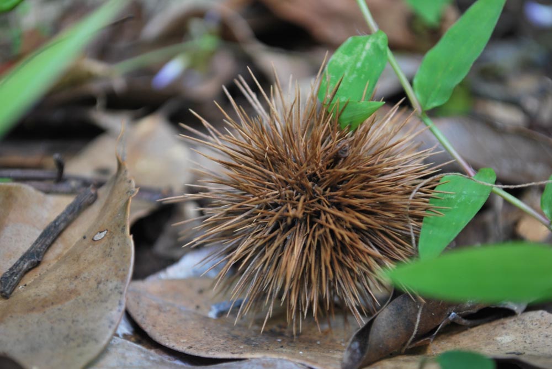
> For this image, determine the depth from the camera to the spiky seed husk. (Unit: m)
about 0.199 m
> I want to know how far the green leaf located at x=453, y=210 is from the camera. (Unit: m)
about 0.198 m
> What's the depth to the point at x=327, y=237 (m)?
about 0.197 m
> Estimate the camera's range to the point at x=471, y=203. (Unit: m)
about 0.198 m
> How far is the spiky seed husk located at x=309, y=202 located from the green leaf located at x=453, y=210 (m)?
about 0.039 m
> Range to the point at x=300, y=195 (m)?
about 0.202 m
